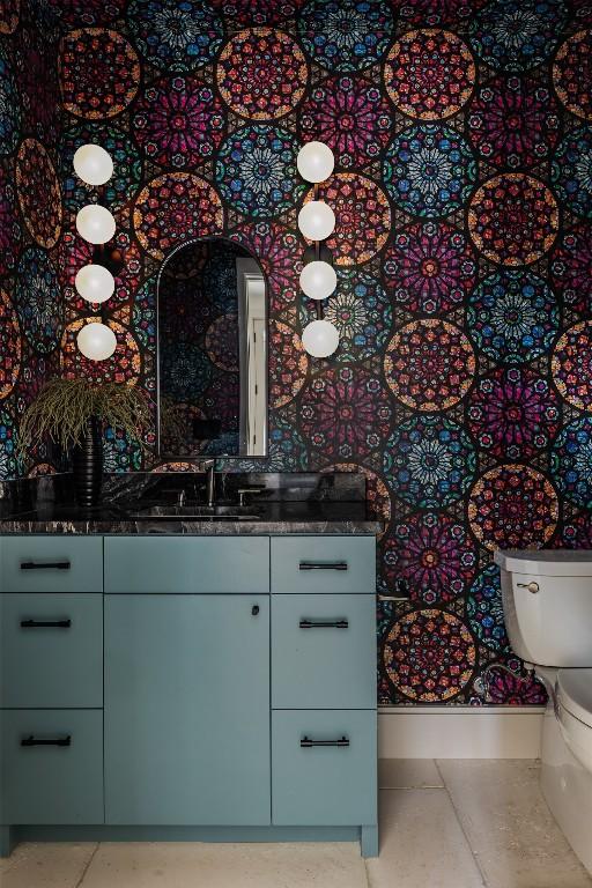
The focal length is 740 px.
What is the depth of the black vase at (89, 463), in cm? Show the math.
Endpoints: (91, 418), (91, 509)
Real size: about 30.1 cm
Size in the image = 509 - 418 = 91 px
Distance from the camera = focal length * real size / size in the image = 740 * 30.1 / 91 = 244.8 cm
